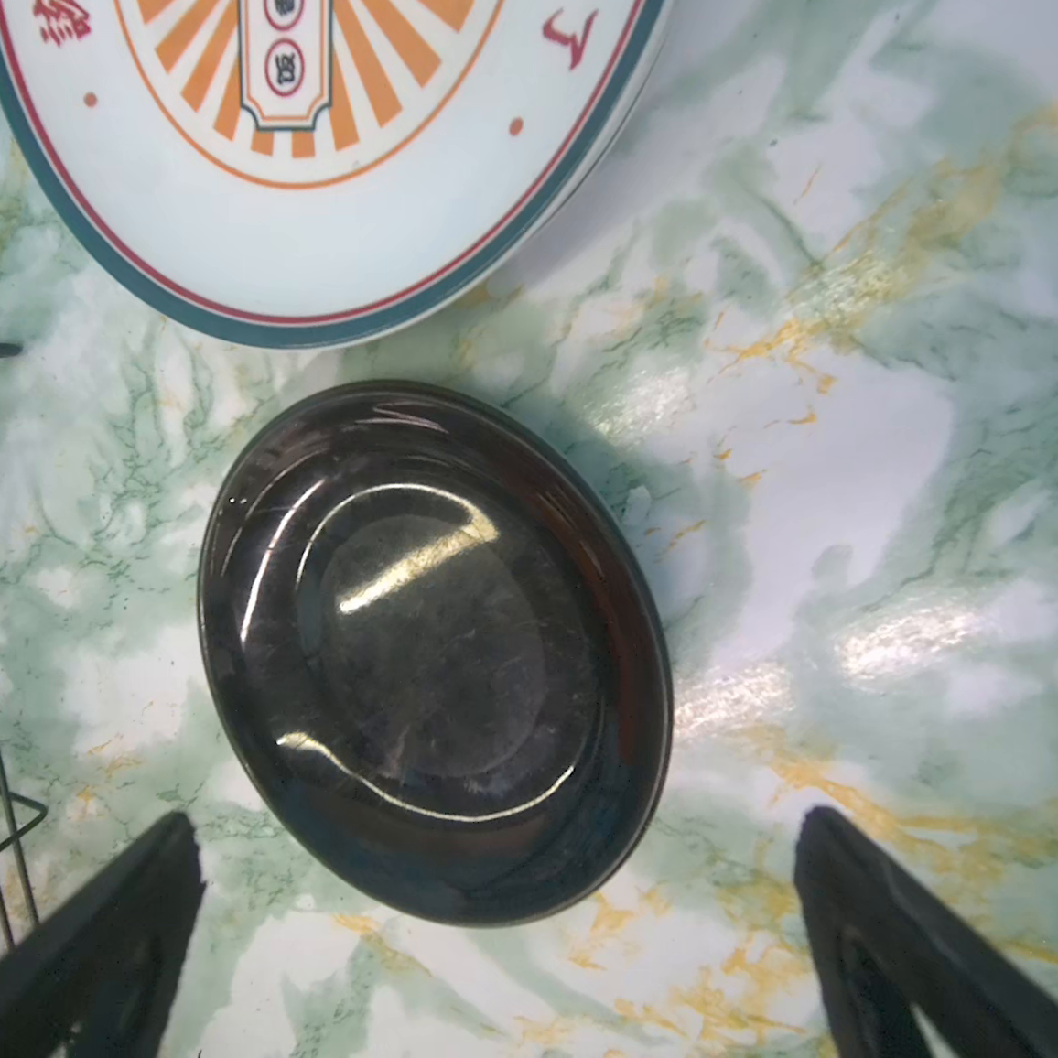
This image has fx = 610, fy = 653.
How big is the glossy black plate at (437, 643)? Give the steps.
Physical size: about 14.8 cm
Edges: (294, 407), (574, 901)
Size in the image = sqrt((574 - 294)^2 + (901 - 407)^2) = 568 px
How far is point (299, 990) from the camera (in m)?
0.256
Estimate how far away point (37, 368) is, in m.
0.236
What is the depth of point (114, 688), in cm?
25.8
